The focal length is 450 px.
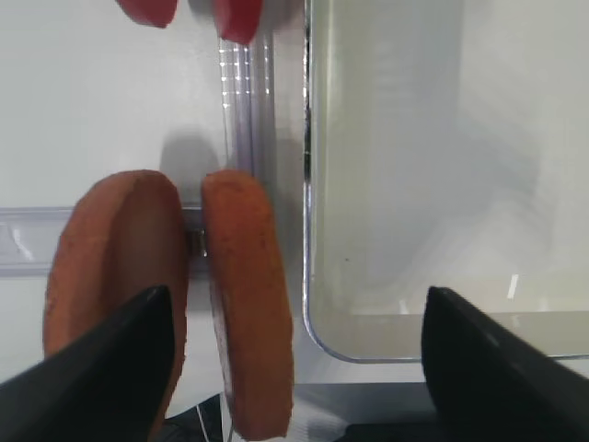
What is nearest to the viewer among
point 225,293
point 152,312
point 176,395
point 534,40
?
point 152,312

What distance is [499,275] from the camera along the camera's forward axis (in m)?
0.226

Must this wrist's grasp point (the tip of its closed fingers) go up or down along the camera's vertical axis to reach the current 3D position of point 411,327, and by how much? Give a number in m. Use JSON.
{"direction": "down", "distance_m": 0.036}

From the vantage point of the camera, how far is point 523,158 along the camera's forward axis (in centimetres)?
20.5

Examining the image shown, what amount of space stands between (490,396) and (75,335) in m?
0.096

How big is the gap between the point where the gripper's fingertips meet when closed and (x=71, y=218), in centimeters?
7.0

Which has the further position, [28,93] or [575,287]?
[575,287]

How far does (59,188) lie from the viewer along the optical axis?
0.205 meters

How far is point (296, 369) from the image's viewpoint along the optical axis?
24.6 cm

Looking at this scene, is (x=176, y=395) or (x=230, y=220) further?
(x=176, y=395)

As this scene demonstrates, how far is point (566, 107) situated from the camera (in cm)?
19.8

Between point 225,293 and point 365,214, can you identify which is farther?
point 365,214

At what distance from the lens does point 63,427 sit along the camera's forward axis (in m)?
0.067

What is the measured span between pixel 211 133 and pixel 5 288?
13.0 cm

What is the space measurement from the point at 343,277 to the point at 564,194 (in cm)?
11.0

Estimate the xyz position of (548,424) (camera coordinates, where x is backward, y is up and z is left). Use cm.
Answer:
(-6.4, -3.2, -3.6)

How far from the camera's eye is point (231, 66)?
18.8 cm

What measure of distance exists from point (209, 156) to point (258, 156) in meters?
0.022

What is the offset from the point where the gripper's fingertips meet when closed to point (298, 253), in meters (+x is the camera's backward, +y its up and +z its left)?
(-0.097, 0.002, 0.000)

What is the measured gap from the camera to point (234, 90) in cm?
19.1

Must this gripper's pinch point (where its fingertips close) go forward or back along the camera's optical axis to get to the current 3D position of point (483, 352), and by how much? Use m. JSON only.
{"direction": "back", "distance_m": 0.035}

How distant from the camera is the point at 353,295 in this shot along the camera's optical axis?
0.230 metres

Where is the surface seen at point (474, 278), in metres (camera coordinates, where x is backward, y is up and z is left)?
(-0.226, -0.039, -0.089)

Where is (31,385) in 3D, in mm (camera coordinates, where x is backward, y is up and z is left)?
(-73, -30, 42)

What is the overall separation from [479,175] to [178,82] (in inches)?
5.52

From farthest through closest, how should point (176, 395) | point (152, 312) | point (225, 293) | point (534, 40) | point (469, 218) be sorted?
point (176, 395) → point (469, 218) → point (534, 40) → point (225, 293) → point (152, 312)

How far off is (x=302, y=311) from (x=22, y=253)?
0.447 ft
